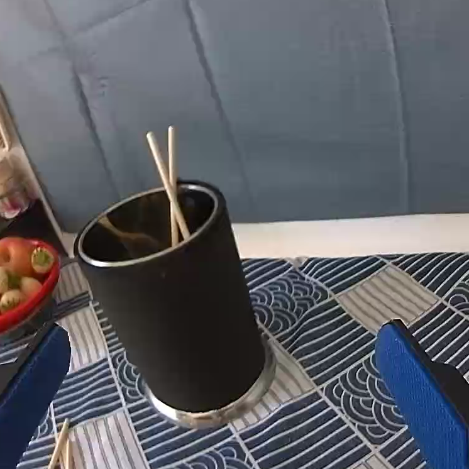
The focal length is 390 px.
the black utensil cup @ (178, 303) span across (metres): 0.09
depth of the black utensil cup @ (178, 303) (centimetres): 23
